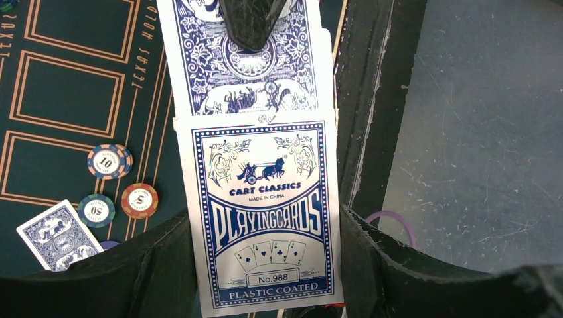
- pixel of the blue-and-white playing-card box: column 265, row 218
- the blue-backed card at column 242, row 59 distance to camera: 4.4 inches
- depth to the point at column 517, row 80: 17.3 inches
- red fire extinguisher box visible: false
